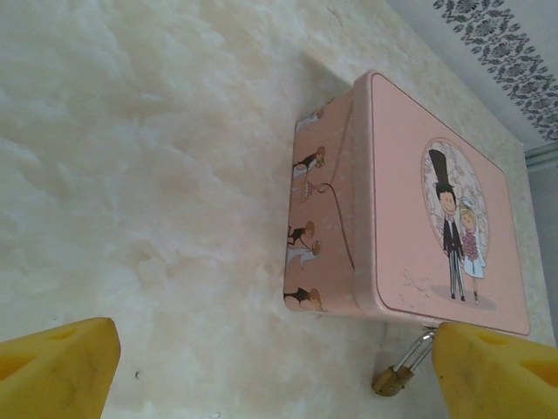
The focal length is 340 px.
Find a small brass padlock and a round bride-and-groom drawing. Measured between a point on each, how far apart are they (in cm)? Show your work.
Small brass padlock: pixel (392, 380), depth ≈ 28.8 cm
Round bride-and-groom drawing: pixel (456, 207), depth ≈ 28.7 cm
Offset across the image ≈ 15.6 cm
Depth offset = 28.8 - 28.7 = 0.1 cm
Straight-line distance = √(offset across the image² + depth offset²) = √(15.6² + 0.1²) = 15.6 cm
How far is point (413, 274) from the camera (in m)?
0.226
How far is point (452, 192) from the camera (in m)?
0.288
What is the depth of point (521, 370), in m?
0.065
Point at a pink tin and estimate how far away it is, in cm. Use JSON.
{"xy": [402, 235], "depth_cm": 22.7}
